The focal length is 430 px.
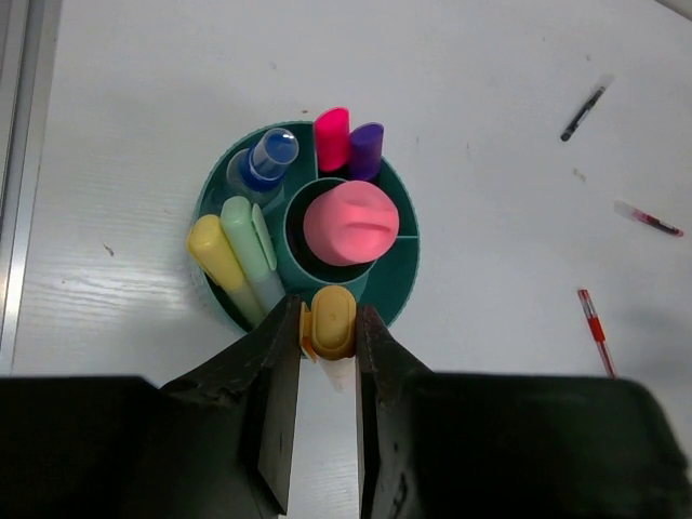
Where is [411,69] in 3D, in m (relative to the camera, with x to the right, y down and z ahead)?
(0.066, -0.195, 0.427)

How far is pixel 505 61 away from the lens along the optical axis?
486mm

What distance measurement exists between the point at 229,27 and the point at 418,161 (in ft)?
0.676

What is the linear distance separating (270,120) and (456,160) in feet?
0.644

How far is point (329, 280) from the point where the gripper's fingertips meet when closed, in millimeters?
87

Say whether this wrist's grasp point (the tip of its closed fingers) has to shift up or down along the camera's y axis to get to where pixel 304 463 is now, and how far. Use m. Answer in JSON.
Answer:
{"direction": "down", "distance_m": 0.144}

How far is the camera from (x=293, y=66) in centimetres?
37.2

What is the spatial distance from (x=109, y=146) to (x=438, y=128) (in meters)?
0.300

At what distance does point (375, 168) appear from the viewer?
0.277m

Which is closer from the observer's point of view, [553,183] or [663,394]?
[553,183]

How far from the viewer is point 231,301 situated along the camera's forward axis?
24.4 cm

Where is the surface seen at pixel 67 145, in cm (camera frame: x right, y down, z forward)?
(-19.5, -8.2, 29.3)

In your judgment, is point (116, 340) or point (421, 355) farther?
point (421, 355)

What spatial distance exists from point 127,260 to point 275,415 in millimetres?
247

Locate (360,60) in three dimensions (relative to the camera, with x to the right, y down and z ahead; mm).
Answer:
(14, -194, 403)

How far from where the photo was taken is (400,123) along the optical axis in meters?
0.414

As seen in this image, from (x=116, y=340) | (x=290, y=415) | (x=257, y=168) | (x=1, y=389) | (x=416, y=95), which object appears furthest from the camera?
(x=416, y=95)

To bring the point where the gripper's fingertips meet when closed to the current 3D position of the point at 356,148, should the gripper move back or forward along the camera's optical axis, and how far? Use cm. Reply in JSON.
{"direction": "forward", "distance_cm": 11.1}

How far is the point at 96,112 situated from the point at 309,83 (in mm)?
173

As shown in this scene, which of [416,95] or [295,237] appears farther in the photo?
[416,95]

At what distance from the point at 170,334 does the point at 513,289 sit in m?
0.340

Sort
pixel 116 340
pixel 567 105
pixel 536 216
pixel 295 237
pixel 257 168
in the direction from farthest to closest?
1. pixel 567 105
2. pixel 536 216
3. pixel 116 340
4. pixel 295 237
5. pixel 257 168

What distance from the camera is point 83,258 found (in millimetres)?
290

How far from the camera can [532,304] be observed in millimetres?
463

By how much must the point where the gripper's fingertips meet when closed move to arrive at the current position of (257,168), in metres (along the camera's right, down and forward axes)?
(-0.036, -0.062, 0.054)

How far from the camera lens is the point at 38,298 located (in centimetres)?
27.7

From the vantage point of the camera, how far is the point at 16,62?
302 mm
